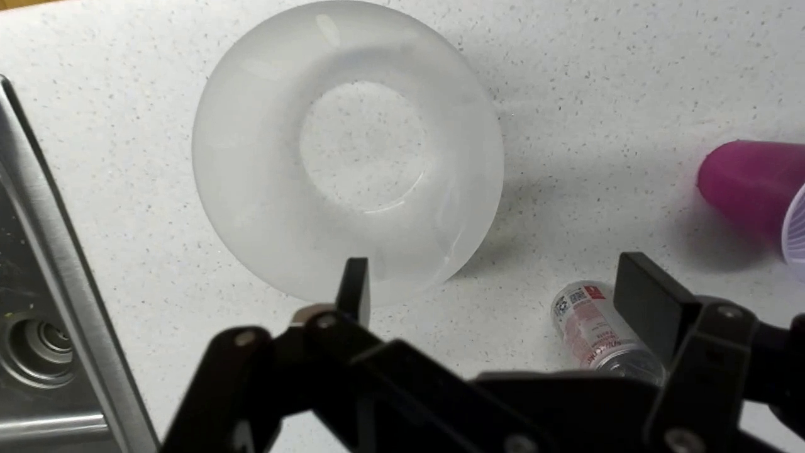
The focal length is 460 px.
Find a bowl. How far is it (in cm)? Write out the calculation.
Location: (251, 157)
Edges: (191, 142), (503, 161)
Span in the image = sqrt((503 - 191)^2 + (161 - 142)^2) = 313 px
True span ≈ 19.4 cm
Distance = focal length * true span / span in the image = 460 * 19.4 / 313 = 28.5 cm
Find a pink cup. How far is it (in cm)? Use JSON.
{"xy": [748, 189], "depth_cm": 32.2}
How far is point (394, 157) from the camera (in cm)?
37.3
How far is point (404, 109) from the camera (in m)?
0.361
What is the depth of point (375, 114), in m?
0.362
